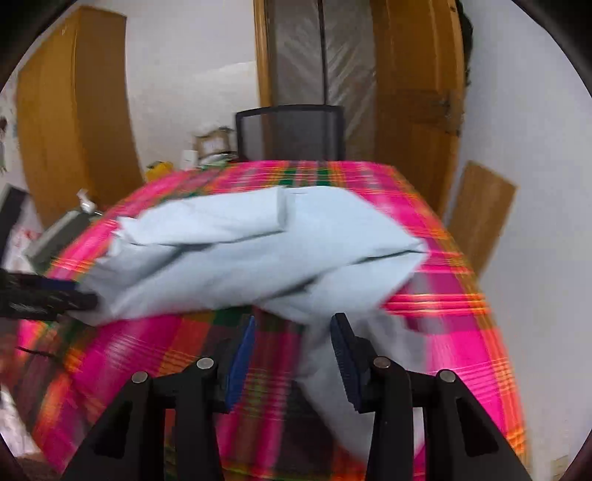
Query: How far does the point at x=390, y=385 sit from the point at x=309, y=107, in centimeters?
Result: It comes to 91.5 cm.
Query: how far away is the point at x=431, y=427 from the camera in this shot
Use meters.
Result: 0.049 m.
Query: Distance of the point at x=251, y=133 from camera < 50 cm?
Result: No.
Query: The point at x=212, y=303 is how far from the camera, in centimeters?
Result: 19.8 cm.
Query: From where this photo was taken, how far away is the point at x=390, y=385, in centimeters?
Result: It's 6.3 cm away.
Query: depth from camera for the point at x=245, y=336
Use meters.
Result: 0.095 m, roughly.
